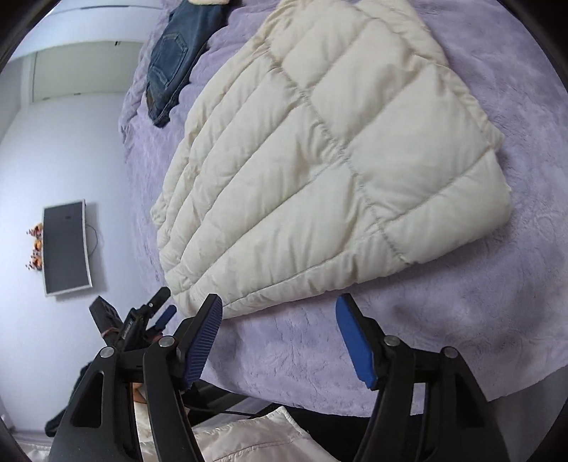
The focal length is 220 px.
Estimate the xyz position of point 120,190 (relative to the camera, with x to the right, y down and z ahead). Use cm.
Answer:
(-128.9, -41.9, 140.9)

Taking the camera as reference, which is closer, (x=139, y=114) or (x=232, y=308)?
(x=232, y=308)

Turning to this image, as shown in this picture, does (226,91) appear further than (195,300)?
No

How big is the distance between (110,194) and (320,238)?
6.158 ft

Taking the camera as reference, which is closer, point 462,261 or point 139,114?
point 462,261

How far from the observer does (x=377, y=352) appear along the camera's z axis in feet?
0.225

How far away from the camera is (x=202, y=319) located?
95mm

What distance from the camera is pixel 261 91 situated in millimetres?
123

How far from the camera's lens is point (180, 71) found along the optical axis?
30.2cm

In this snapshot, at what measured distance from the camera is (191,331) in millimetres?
84

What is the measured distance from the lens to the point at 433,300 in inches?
4.19

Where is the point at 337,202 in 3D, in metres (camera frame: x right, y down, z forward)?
(0.030, -0.020, 0.108)

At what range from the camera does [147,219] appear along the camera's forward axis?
55.4 cm

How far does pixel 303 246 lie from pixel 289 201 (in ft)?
0.097

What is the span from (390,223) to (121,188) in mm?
1932

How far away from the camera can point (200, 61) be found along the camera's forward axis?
28.0 centimetres

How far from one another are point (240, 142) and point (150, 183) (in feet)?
1.614

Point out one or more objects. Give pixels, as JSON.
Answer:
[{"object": "wall screen", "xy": [65, 249]}]
